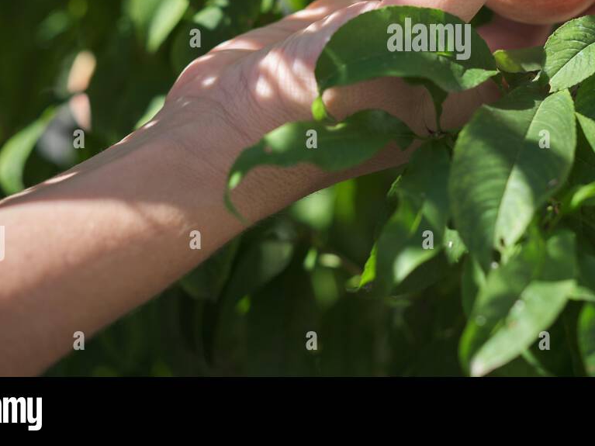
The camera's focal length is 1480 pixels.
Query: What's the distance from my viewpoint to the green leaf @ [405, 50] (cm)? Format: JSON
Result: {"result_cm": 56.7}
